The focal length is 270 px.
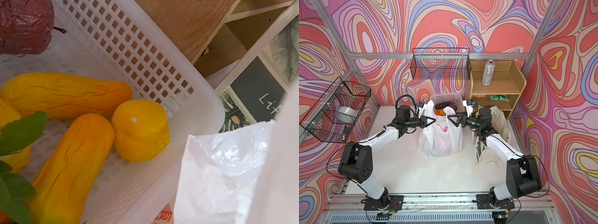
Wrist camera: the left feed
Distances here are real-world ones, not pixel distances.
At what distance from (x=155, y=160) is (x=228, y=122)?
0.451 ft

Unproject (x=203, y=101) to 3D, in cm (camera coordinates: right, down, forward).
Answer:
(6.5, -1.1, 32.3)

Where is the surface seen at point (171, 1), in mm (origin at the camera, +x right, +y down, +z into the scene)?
(29, -120, 331)

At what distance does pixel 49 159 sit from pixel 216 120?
162 mm

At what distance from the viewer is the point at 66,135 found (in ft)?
0.965

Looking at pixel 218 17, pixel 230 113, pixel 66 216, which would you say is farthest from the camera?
pixel 230 113

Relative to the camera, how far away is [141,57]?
0.355m

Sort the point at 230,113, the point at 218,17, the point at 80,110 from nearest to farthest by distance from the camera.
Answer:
the point at 218,17 → the point at 80,110 → the point at 230,113

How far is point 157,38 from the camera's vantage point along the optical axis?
338 mm

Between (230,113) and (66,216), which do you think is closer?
(66,216)

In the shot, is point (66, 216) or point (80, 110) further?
point (80, 110)

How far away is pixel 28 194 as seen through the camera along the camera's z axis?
0.244 m

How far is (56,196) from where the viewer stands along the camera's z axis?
252 millimetres

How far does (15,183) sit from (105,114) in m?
0.119

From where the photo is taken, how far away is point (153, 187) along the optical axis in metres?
0.230

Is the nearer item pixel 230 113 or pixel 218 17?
pixel 218 17

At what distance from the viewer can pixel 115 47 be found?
0.371 meters

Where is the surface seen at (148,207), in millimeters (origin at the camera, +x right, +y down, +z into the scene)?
(2, 68, 217)

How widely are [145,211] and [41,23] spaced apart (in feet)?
0.729

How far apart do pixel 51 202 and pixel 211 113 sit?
0.170 meters

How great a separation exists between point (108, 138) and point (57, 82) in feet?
0.232

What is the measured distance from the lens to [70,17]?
1.281ft

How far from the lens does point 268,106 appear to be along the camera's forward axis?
343 millimetres
